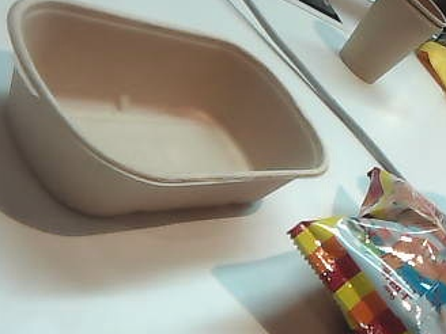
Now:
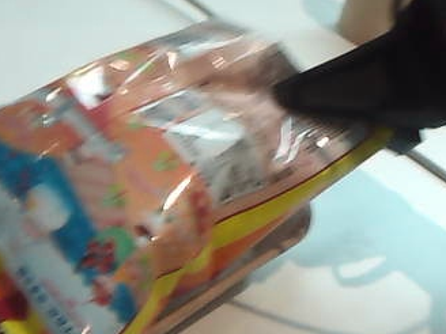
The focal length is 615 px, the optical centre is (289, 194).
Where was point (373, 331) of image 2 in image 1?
hidden
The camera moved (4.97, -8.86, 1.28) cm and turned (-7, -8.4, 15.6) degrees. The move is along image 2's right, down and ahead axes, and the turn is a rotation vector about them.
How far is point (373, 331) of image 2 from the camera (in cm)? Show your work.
In image 1: hidden, so can't triangulate
Estimated depth ≈ 36.5 cm
